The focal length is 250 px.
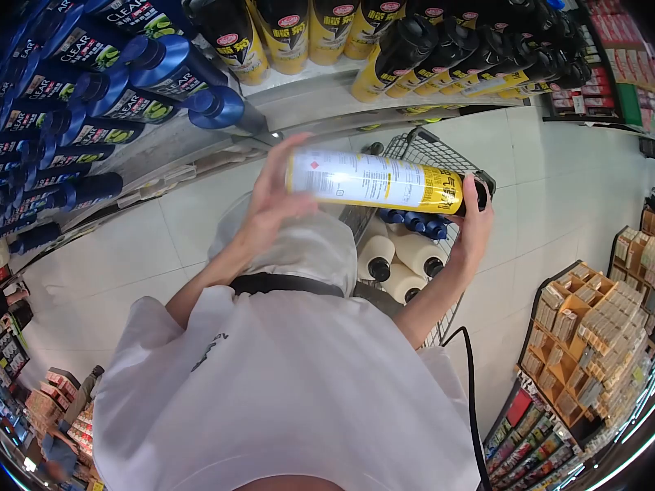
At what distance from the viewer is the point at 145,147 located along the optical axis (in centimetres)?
44.8

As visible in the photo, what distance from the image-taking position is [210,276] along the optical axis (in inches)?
12.74

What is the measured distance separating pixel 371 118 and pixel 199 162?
2.153 ft

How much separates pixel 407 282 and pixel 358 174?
0.57 meters

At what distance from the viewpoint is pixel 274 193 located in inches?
11.64

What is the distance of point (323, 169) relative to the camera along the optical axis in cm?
26.8

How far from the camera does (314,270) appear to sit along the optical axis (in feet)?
1.33

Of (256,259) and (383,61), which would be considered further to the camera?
(256,259)

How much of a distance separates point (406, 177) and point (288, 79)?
1.028ft

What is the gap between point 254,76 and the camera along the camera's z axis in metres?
0.36

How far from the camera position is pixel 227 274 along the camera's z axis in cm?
32.8

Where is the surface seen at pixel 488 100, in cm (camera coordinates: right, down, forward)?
(42.7, -38.3, 48.1)

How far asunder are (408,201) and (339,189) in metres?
0.09

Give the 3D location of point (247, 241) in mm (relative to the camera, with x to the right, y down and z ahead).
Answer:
(-100, -5, 304)

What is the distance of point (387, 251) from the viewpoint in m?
0.74

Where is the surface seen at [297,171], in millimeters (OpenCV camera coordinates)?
(-33, -81, 265)

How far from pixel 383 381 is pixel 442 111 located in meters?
0.97

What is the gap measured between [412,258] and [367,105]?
477 mm

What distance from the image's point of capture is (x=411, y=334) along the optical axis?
399 mm

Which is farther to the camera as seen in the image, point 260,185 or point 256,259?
point 256,259
